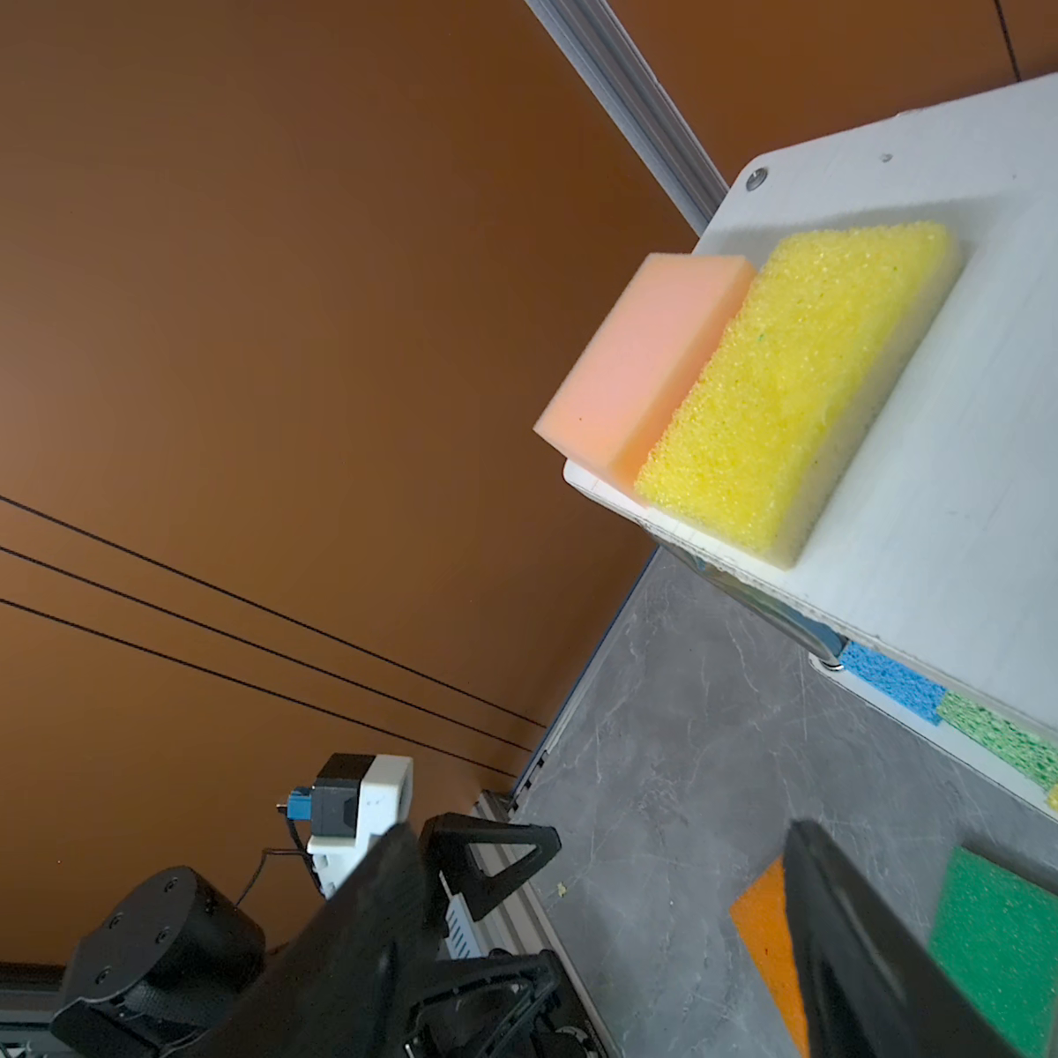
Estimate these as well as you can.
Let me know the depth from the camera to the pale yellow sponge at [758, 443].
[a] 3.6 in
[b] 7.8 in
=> [b] 7.8 in
